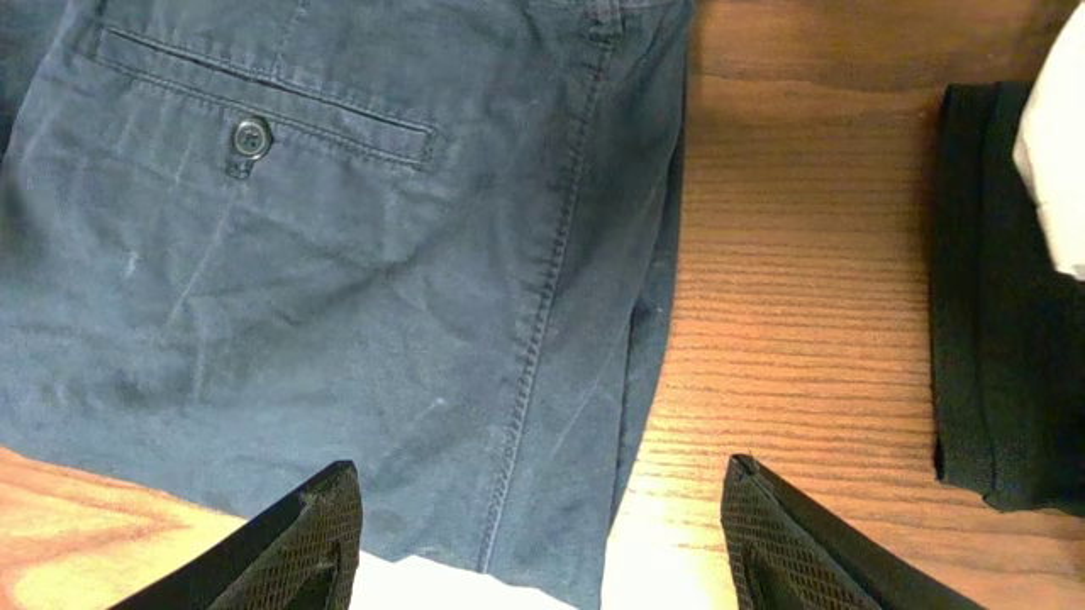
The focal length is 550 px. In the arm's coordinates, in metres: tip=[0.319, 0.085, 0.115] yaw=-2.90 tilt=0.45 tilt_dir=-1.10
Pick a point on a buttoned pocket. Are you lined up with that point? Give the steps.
Buttoned pocket: at (255, 138)
Spot straight below the gripper: (573, 392)
Error right in the picture ≈ -0.136 m
Error up in the picture ≈ 0.105 m
Picture right, in the arm's axes = (cos(yaw), sin(yaw)) = (cos(-2.90), sin(-2.90)) = (-0.971, -0.239)
Picture up, in the arm's axes = (-sin(yaw), cos(yaw)) = (0.239, -0.971)
Move = error right * picture right + error up * picture up = -0.136 * (-0.971, -0.239) + 0.105 * (0.239, -0.971) = (0.157, -0.069) m
New position = tip + move = (0.319, 0.085) + (0.157, -0.069) = (0.476, 0.016) m
Distance to move = sqrt(0.157^2 + (-0.069)^2) = 0.171 m
Lined up (within 0.02 m)? 0.171 >= 0.02, so no
